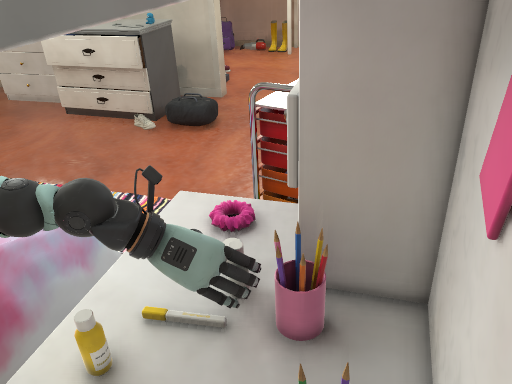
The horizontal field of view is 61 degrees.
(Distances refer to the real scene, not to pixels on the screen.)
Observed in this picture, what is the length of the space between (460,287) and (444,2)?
1.000 feet

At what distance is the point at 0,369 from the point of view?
108.6 centimetres

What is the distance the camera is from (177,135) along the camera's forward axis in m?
3.375

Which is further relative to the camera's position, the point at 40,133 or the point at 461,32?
the point at 40,133

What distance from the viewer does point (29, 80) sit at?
4.233 m

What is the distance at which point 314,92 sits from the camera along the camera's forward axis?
55.7 cm

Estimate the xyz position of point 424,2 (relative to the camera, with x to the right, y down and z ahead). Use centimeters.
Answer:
(18.5, -20.8, 47.4)

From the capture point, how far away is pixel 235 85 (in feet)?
14.913

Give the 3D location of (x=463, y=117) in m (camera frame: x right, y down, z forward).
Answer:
(0.250, -0.090, 0.520)

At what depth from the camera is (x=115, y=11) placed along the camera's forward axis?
0.516 ft

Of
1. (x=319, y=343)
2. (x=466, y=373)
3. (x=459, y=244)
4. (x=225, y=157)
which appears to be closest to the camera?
(x=466, y=373)

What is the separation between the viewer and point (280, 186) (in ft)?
3.774

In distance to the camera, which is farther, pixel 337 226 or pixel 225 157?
pixel 225 157

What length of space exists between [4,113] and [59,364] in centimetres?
416.2

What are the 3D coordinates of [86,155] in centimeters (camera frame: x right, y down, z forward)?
(-122.1, -26.3, 311.4)

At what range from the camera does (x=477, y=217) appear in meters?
0.405

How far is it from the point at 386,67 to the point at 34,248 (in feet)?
3.682

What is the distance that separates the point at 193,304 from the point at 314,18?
0.458 meters

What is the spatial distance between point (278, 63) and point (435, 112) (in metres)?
5.021

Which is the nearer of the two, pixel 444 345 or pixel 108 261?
pixel 444 345

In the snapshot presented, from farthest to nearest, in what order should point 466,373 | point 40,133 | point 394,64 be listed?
point 40,133 > point 394,64 > point 466,373

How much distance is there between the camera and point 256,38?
6.252m

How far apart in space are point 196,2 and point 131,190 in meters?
2.076
